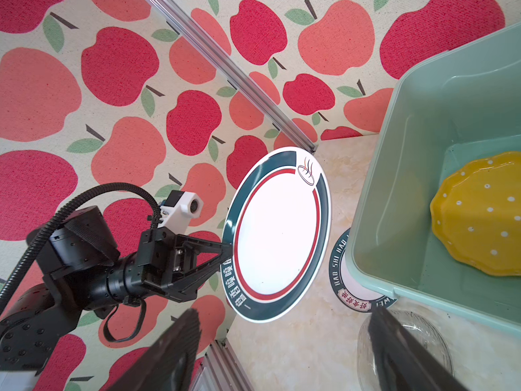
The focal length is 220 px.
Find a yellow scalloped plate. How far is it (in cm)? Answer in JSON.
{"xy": [515, 209], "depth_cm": 34.1}
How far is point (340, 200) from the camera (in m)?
0.633
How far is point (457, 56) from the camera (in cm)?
34.0
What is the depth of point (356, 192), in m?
0.605
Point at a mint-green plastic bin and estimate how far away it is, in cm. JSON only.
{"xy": [506, 94], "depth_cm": 34.9}
